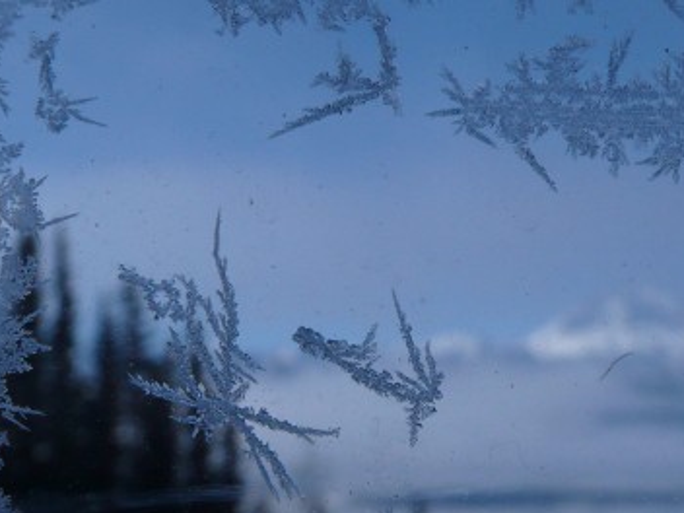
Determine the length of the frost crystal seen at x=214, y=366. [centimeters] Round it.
3cm

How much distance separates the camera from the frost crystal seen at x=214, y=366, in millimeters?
223mm

